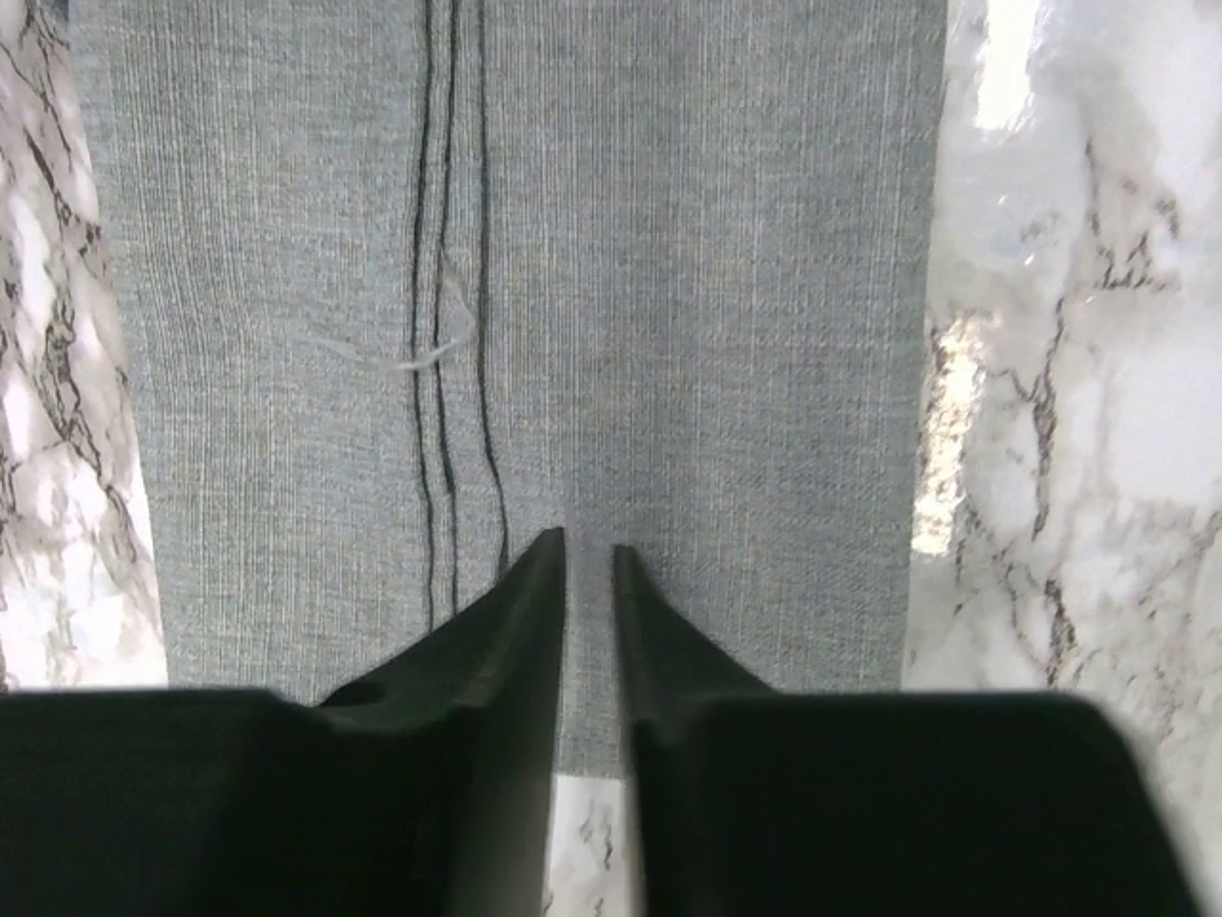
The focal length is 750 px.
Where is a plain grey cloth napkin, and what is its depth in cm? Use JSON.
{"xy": [669, 199], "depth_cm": 14.8}
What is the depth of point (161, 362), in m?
0.170
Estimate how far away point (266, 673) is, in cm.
18.5
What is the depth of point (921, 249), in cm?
14.0
